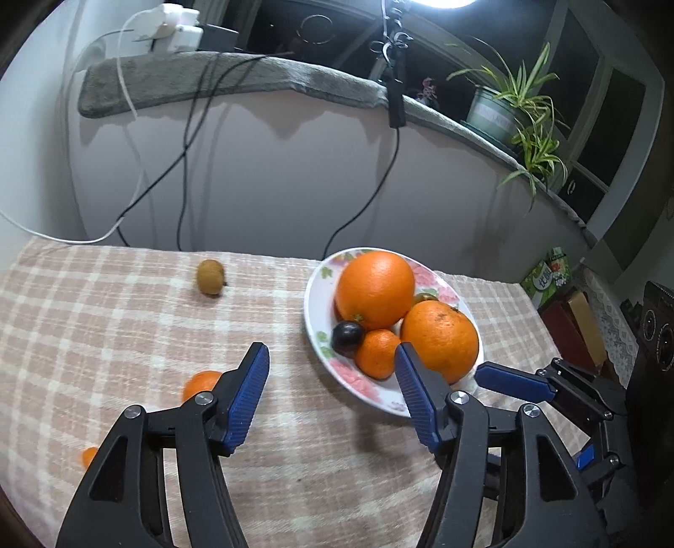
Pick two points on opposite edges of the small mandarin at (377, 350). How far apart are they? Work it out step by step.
Physical size ≈ 3.8 cm
Edge pixels: (371, 378), (382, 329)
Size in the image = √((382 - 371)² + (378 - 329)²) = 50 px
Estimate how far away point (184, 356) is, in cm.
16.6
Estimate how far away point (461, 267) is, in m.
0.597
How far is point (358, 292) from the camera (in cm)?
19.4
